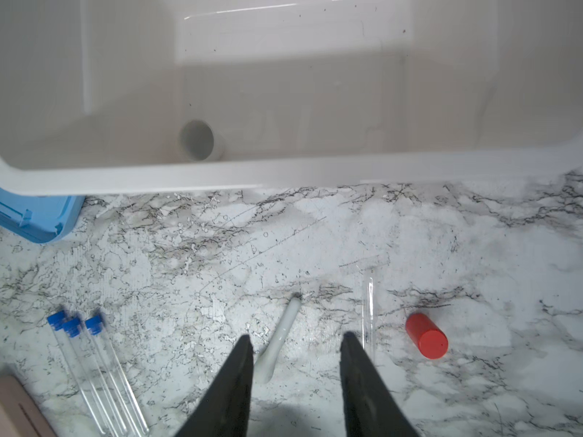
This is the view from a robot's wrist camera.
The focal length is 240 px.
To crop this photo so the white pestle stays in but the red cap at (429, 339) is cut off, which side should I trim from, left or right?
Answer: Right.
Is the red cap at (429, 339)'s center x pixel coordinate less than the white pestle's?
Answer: No.
